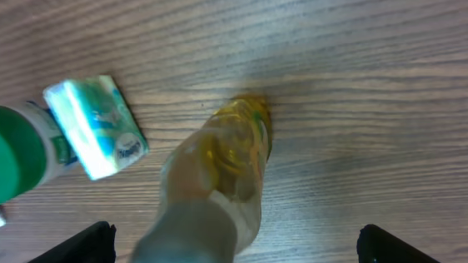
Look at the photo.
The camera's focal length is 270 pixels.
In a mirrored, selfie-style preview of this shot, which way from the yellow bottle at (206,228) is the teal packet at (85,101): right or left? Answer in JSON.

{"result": "right"}

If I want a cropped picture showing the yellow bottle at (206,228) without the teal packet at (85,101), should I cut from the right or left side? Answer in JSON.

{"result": "left"}

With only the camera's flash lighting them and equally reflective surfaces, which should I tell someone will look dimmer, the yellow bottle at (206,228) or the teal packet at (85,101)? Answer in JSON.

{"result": "the teal packet"}

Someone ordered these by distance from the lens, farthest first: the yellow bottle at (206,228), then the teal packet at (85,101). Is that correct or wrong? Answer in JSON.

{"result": "wrong"}

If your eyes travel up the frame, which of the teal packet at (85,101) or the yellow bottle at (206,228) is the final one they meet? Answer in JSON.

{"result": "the teal packet"}

